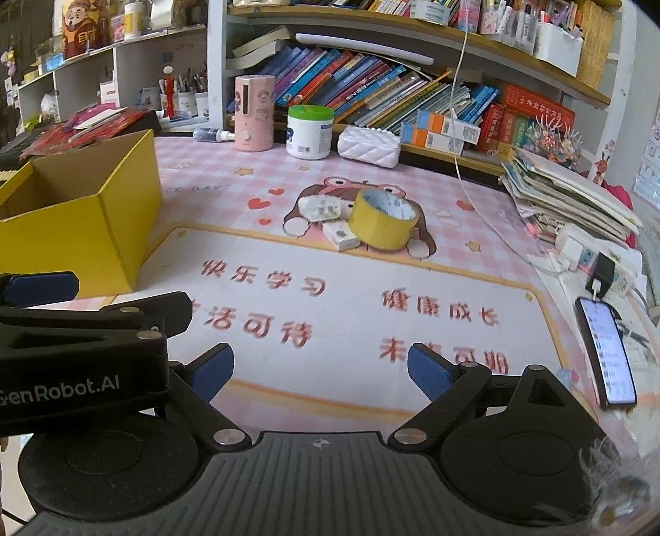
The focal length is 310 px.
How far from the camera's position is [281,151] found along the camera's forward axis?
2.008 feet

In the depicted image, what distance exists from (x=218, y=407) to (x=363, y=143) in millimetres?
526

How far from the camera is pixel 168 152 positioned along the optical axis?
1.965ft

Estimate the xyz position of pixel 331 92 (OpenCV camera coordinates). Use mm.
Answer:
(28, -432, 640)

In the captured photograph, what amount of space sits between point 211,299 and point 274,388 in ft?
0.380

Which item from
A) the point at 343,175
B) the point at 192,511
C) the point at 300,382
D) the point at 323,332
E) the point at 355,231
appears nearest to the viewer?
the point at 192,511

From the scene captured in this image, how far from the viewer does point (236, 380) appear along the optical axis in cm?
23.2

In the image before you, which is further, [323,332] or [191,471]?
[323,332]

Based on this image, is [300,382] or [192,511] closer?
[192,511]

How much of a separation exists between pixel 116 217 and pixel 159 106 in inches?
34.09

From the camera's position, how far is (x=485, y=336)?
284 millimetres

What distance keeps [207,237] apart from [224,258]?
0.168 ft

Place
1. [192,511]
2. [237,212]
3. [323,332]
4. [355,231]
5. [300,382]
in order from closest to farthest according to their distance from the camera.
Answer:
1. [192,511]
2. [300,382]
3. [323,332]
4. [355,231]
5. [237,212]

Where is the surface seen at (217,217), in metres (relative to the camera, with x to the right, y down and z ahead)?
(-0.140, -0.079, 0.403)

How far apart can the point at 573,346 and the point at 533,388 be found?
1.065 feet

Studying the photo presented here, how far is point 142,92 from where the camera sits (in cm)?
74.6

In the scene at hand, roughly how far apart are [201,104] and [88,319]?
0.953 m

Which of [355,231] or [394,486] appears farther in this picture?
[355,231]

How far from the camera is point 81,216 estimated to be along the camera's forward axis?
0.693 ft

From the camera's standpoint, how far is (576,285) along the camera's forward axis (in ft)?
1.154

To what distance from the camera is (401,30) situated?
1.723ft

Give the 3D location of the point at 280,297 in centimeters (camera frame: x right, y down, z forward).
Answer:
(-3.9, 2.2, 30.4)

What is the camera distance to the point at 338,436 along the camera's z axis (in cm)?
5.7
